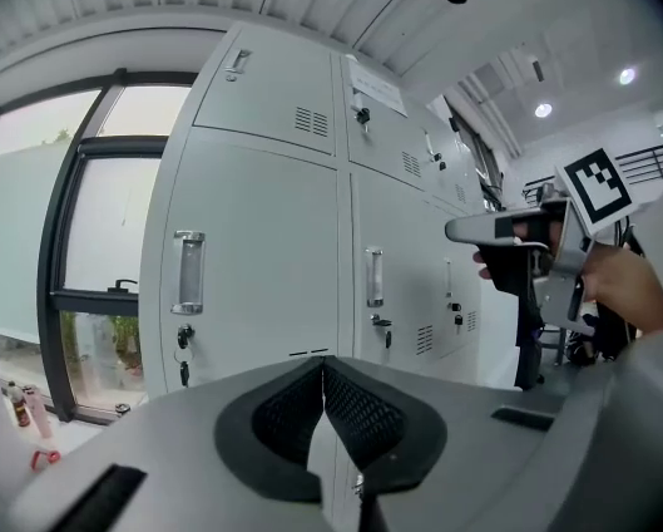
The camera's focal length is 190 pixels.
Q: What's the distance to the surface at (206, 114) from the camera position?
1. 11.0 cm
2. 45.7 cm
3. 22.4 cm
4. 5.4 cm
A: 3
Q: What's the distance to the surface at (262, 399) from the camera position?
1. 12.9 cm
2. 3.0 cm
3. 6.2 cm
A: 3
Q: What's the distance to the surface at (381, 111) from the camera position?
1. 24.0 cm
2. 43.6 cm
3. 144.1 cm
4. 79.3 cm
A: 2
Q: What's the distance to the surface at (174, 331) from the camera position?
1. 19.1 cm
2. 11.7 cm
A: 1
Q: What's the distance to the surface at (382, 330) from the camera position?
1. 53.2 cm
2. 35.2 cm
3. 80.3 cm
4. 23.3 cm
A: 2
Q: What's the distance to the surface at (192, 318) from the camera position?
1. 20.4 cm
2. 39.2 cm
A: 1
